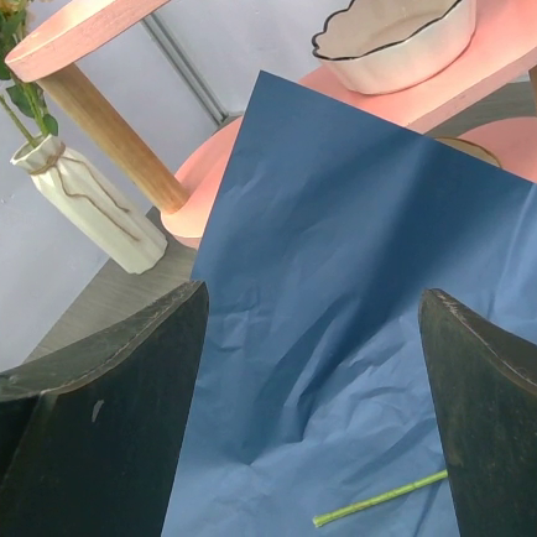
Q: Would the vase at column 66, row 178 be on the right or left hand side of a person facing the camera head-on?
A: Right
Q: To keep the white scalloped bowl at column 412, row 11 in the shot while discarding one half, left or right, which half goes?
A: Left
